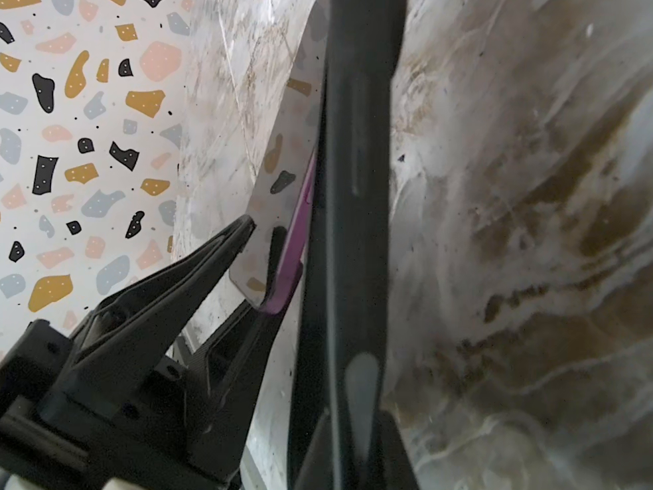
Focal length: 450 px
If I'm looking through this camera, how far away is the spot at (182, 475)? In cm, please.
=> about 17.4 cm
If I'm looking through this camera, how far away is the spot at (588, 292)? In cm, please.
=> about 10.5 cm
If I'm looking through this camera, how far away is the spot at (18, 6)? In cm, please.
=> about 60.3 cm
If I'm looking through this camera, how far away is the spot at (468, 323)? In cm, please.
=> about 14.1 cm
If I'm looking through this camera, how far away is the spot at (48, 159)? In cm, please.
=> about 66.0 cm
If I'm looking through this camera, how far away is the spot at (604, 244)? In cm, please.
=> about 10.0 cm
